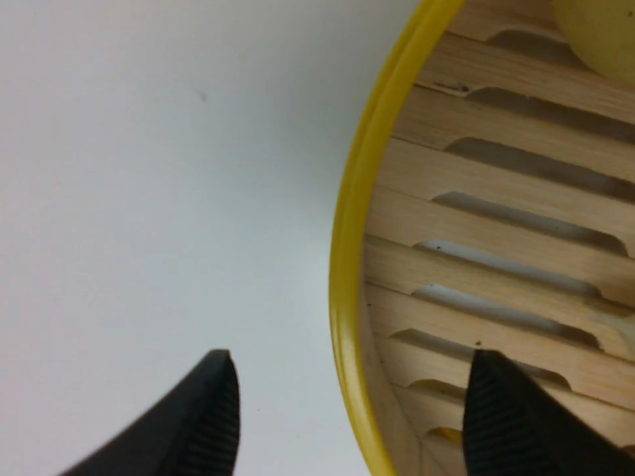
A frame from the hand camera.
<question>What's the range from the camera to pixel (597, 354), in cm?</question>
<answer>15.6 centimetres.</answer>
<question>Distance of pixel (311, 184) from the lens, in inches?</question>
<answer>7.1 inches.</answer>
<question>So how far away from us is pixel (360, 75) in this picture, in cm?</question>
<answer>17.0 centimetres.</answer>
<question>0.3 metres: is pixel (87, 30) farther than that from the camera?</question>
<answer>No.</answer>
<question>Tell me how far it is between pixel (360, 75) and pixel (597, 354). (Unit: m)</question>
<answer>0.100 metres.</answer>
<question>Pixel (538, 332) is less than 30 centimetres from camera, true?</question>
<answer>Yes.</answer>
